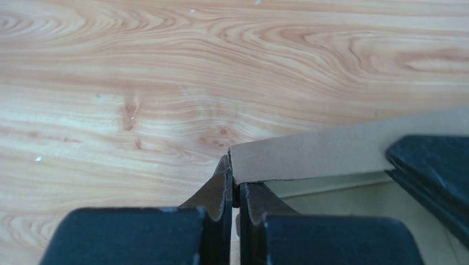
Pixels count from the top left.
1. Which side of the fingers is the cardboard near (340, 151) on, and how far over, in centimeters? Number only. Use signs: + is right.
+4.6
